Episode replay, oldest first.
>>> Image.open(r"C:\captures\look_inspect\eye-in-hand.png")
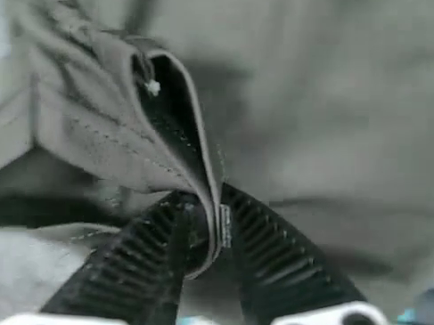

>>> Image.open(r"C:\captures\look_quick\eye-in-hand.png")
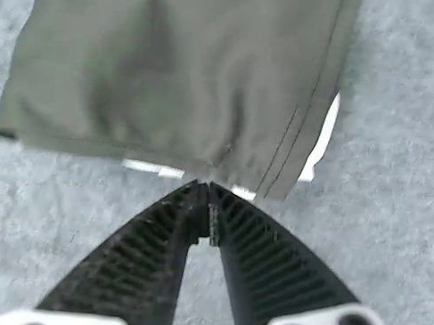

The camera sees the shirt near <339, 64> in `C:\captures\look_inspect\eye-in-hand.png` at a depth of 13 cm.
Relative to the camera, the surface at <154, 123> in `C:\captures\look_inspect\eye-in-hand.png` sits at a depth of 13 cm.
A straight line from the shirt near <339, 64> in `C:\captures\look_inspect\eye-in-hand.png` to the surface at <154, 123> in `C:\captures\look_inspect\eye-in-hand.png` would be 6 cm long.
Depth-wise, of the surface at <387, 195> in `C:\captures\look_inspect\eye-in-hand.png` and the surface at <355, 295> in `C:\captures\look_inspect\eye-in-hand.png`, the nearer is the surface at <355, 295> in `C:\captures\look_inspect\eye-in-hand.png`.
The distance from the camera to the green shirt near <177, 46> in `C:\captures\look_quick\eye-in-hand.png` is 21 cm.
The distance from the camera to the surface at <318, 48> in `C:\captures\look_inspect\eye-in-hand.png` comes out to 13 cm.
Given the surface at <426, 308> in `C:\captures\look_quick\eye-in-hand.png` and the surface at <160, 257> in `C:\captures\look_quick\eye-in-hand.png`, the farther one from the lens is the surface at <426, 308> in `C:\captures\look_quick\eye-in-hand.png`.
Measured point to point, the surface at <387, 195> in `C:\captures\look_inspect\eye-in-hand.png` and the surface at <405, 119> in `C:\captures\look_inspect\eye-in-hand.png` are 3 cm apart.
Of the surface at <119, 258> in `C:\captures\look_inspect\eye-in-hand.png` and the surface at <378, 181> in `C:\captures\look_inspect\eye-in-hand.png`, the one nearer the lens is the surface at <119, 258> in `C:\captures\look_inspect\eye-in-hand.png`.
